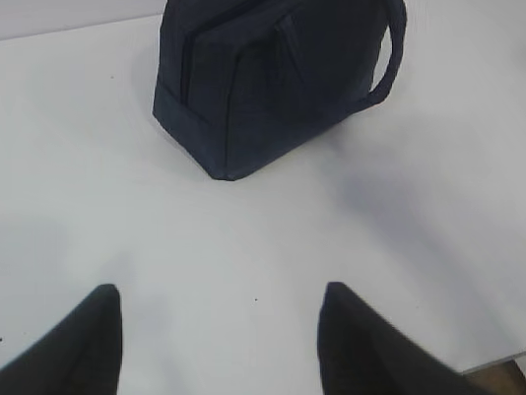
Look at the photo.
### how far do my fingers have to go to hit the bag at pixel 271,50, each way
Give it in cm.
right by 4.6; up by 3.6; forward by 31.7

